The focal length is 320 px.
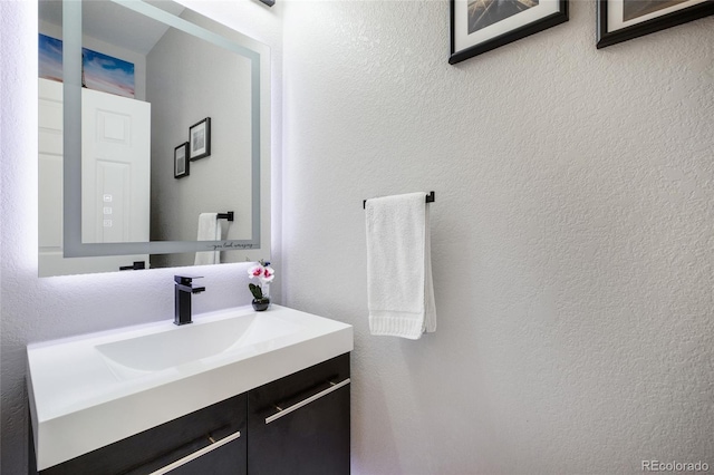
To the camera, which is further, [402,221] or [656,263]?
[402,221]

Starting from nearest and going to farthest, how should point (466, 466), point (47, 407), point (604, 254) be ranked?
point (47, 407) < point (604, 254) < point (466, 466)

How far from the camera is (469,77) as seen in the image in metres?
0.98

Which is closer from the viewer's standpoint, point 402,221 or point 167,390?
point 167,390

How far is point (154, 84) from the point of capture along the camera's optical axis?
1214mm

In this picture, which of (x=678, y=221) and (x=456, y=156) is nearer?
(x=678, y=221)

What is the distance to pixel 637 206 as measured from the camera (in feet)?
2.43

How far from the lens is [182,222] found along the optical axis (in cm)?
129

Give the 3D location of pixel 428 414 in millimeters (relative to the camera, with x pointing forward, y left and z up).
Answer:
(1086, -242, -595)

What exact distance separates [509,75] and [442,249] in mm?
536

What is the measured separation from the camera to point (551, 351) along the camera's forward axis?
854 millimetres

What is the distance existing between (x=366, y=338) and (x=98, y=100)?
1.26 m

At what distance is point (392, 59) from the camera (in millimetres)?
1169

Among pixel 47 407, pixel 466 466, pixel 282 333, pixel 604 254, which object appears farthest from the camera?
pixel 282 333

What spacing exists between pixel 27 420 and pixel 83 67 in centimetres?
110

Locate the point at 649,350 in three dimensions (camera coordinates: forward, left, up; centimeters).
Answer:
(73, -66, -26)

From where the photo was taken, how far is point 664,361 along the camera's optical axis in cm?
71

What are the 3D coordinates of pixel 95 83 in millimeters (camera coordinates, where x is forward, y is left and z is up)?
(1083, 878, 518)

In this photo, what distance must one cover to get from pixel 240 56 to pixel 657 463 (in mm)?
1930

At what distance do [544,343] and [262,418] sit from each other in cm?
80

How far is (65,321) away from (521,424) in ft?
4.66

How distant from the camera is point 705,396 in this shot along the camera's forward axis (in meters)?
0.68

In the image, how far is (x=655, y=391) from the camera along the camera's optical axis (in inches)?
28.4
